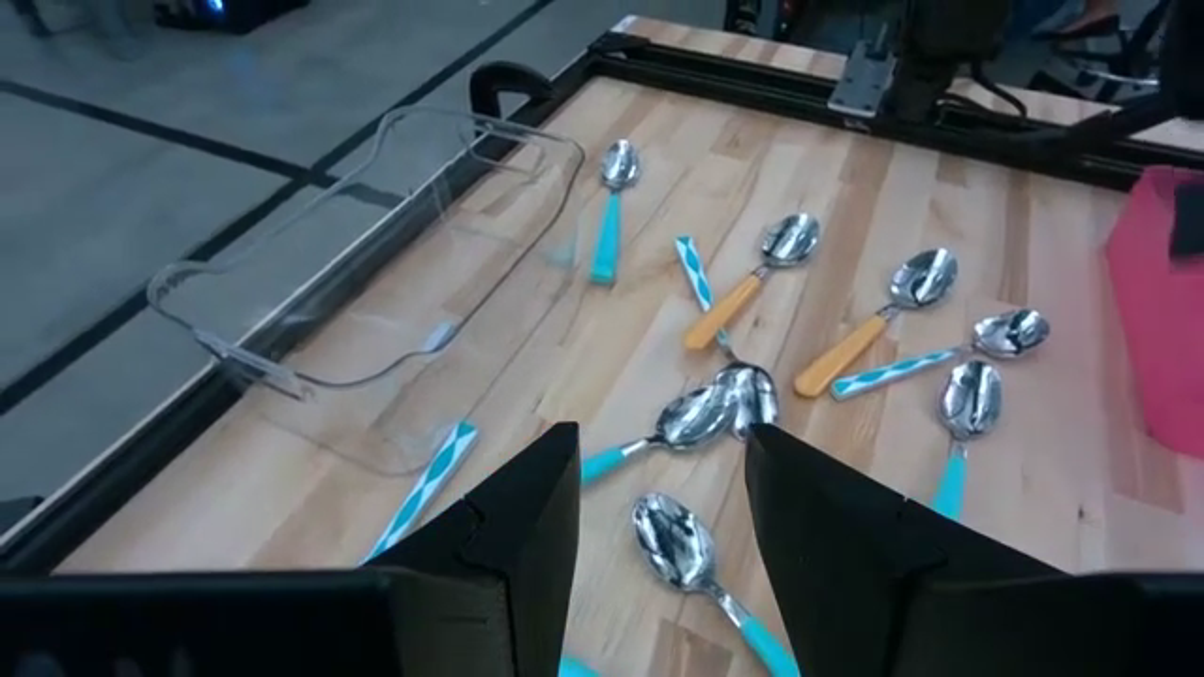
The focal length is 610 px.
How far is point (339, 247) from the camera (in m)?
0.511
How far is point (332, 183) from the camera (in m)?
2.059
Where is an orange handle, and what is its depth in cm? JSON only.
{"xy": [817, 377], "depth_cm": 42.6}
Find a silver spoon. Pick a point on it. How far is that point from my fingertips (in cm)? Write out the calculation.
Where the fingertips would meet: pixel (664, 451), depth ≈ 11.0 cm
Silver spoon: pixel (1005, 335), depth ≈ 44.1 cm
Forward = object depth − fingertip depth = 44.1 − 11.0 = 33.1 cm
Right of the fingertips ≈ 28.0 cm
Down from the fingertips ≈ -2.6 cm
Total distance = √(forward² + right² + down²) = √(33.1² + 28.0² + (-2.6)²) = 43.4 cm
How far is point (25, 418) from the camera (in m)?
1.443
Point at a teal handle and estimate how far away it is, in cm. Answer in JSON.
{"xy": [604, 271], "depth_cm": 49.0}
